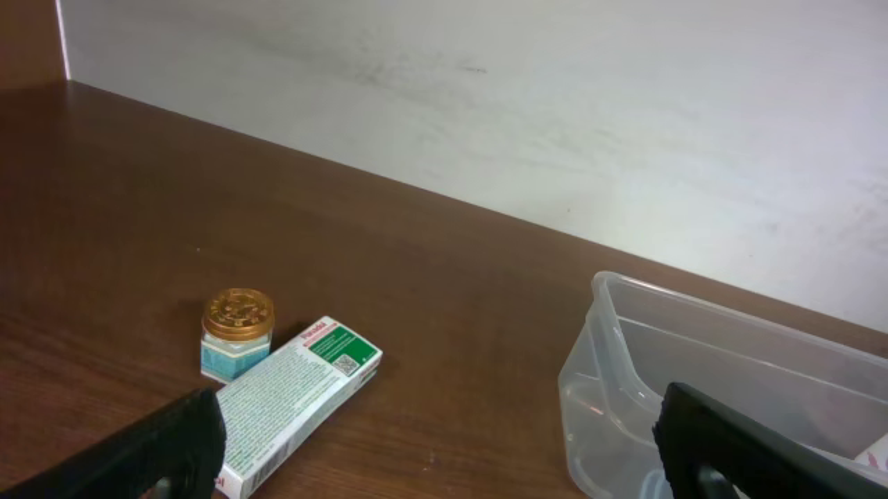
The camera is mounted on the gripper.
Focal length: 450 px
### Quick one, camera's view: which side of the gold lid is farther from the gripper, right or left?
Left

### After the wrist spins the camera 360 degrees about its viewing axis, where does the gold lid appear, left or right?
Left

